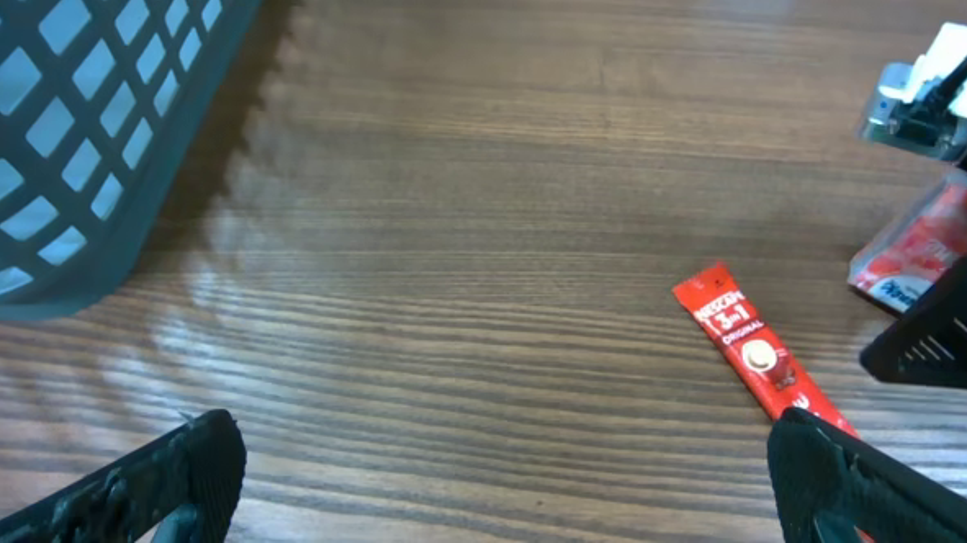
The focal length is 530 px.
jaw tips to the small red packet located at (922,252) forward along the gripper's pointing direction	170mm
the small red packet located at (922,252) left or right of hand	right
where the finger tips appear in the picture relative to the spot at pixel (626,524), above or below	above
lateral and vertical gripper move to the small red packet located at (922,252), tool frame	right 211mm and down 47mm
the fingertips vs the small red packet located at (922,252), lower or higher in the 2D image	lower
